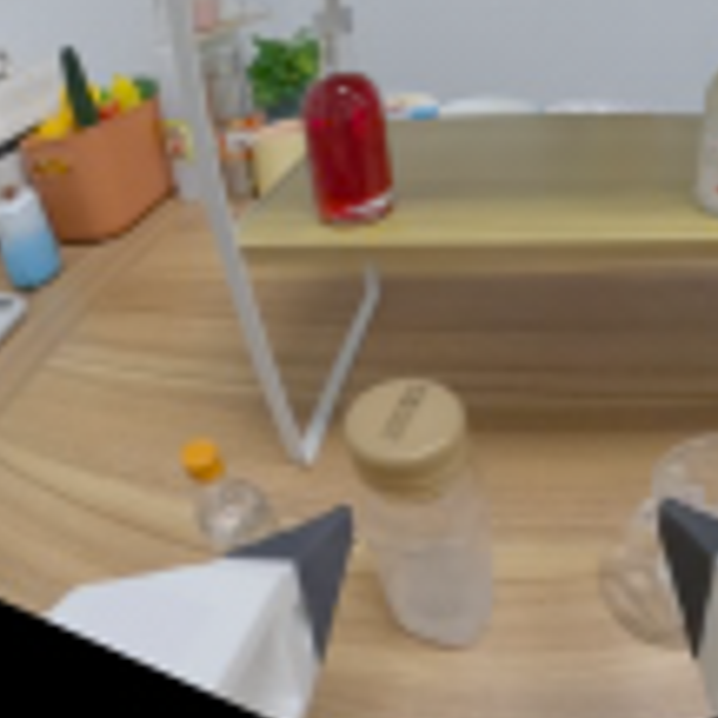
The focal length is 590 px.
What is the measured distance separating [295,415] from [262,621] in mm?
327

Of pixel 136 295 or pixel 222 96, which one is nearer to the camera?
pixel 136 295

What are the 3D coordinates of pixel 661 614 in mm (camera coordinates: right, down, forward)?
(126, 125, 221)

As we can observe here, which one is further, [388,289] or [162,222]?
[162,222]

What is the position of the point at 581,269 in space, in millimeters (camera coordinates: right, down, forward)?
(200, -78, 494)

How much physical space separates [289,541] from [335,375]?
12.51 inches

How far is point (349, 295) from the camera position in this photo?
0.526m

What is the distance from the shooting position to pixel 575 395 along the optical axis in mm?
376

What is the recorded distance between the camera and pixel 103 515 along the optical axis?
36.0 centimetres

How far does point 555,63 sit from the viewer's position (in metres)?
1.736

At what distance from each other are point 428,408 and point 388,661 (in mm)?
154

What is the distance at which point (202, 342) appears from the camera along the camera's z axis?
1.653 feet

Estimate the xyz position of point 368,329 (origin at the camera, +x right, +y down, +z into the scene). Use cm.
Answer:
(0.8, -2.4, 48.0)

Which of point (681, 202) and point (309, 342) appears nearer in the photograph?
point (681, 202)

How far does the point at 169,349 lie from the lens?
0.504 meters

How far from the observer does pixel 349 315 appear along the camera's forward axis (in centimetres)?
50.2

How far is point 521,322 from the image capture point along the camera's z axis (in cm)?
45.2

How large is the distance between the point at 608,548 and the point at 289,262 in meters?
0.218

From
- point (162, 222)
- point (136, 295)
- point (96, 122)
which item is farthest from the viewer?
point (162, 222)

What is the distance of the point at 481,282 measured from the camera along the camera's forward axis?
0.507m

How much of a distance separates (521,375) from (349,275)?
215 millimetres

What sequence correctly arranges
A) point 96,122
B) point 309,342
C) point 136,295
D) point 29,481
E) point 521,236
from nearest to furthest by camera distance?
point 521,236
point 29,481
point 309,342
point 136,295
point 96,122

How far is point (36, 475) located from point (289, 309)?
27.4 centimetres
